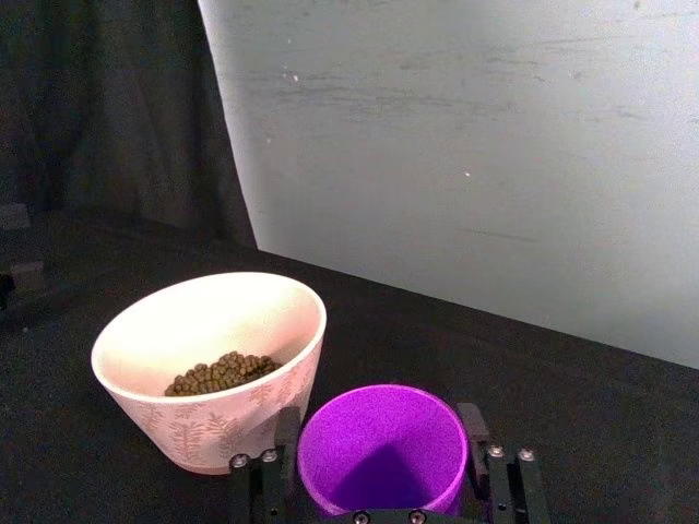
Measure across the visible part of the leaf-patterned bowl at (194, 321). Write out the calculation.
Actual size ≈ 12.8 cm
Opposite edges: (142, 429), (299, 283)
Size in the image = √((299 - 142)² + (429 - 283)²) = 214 px
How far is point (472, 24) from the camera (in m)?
0.57
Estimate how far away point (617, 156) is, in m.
0.54
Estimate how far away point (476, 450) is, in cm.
13.8
